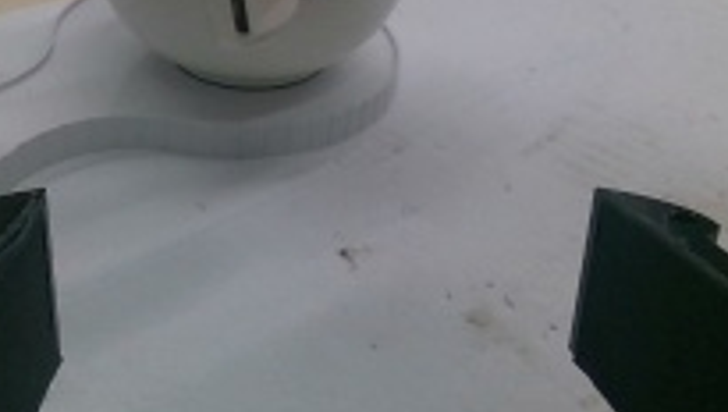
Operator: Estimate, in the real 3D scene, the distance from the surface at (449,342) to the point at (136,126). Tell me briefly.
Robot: About 153 millimetres, straight-line.
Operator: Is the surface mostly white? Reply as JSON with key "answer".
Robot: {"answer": "yes"}
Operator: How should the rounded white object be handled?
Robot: Grip it gently and keep it level, since its curved sides could slip.
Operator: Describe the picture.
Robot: Two dark gripper fingers frame a marked white surface, with the lower part of a rounded white object and a curving pale strip beyond them.
